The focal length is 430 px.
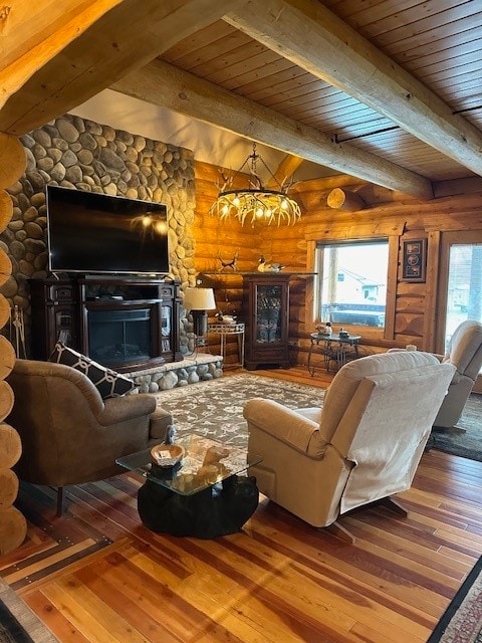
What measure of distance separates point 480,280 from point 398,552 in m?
4.22

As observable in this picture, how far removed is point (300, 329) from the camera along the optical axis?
23.6 ft

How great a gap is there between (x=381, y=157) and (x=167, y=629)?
4715 mm

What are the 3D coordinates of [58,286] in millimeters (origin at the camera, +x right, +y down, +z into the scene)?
(-1864, -354, 4441)

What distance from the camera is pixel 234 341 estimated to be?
7.00 m

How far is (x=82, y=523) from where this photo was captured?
2.46 metres

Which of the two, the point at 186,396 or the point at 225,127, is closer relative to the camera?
the point at 225,127

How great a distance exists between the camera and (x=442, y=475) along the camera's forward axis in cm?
318

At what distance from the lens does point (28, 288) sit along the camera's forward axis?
4.55 metres

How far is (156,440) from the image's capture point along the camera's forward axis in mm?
2889

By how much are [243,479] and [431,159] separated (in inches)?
162

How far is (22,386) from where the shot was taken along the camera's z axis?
2.36 m

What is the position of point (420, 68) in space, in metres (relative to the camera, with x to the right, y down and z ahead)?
(1.19, -1.67, 2.88)

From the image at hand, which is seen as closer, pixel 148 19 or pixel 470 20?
pixel 148 19

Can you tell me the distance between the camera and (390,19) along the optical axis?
233cm

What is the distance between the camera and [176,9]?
1296 millimetres

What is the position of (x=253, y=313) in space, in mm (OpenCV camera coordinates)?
(192, -115, 6633)

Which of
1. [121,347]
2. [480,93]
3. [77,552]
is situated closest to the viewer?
[77,552]

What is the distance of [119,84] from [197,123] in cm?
312

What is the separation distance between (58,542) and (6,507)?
0.33 metres

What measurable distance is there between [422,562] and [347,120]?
3387 mm

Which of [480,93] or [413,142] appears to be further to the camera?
[413,142]

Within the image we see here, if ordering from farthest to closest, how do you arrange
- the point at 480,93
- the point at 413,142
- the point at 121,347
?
the point at 121,347, the point at 413,142, the point at 480,93
